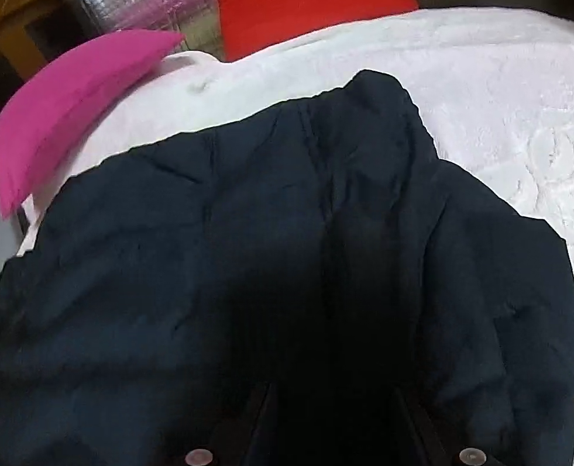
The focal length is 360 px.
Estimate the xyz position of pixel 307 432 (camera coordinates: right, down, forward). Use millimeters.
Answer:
(5, 64, 103)

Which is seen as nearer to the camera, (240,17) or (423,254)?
(423,254)

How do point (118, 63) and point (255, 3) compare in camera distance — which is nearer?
point (118, 63)

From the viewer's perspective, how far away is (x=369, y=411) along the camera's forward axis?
101 mm

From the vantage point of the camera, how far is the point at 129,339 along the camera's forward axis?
147mm

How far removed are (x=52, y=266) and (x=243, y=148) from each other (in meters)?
0.150

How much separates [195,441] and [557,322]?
0.143 meters

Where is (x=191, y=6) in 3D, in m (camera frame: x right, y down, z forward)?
(-0.271, -0.622, 0.809)

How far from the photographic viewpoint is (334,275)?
137 millimetres

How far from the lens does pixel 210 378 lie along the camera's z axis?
0.418ft

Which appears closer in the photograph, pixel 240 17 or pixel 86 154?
pixel 86 154

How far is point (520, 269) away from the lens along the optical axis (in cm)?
11.9

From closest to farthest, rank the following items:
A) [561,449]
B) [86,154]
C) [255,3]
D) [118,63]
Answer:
1. [561,449]
2. [118,63]
3. [86,154]
4. [255,3]

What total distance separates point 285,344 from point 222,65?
1.971ft

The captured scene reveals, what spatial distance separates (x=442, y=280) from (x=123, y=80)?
0.565 m

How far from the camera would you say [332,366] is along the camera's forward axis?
0.115 m

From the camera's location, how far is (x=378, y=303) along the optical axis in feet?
0.400

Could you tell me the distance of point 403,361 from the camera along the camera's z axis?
10.7 centimetres

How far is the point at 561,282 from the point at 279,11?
68.4cm

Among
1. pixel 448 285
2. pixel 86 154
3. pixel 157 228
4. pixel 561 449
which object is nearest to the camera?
pixel 561 449

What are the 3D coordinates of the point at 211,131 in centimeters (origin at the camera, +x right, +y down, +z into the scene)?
(-5.2, -7.0, 23.6)

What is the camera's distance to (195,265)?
171mm

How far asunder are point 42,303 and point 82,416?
96mm
